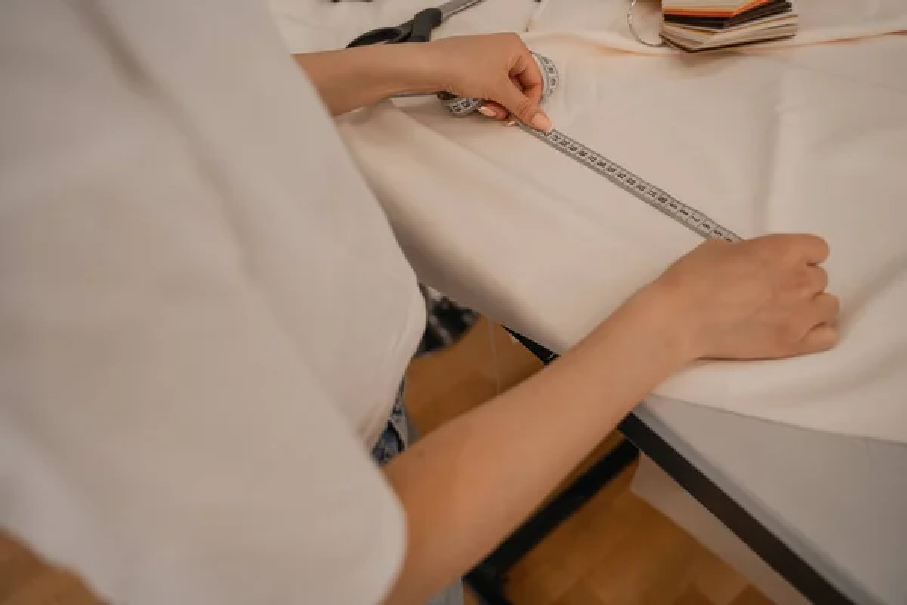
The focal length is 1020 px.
Input: Judging from the image, how far is the measuring tape seen at <602, 161> from point <759, 366>? (in mm)
Output: 188
Input: Need depth of the measuring tape from the camera. (in mm)
Output: 690
Input: depth from camera for point <564, 192>
(in mm)
Output: 672
Input: Less than 300 mm between the lens and point <795, 62>?
Output: no
Input: How much distance lies between point <20, 431> and point <795, 62>, point to point? (in mm)
Output: 589
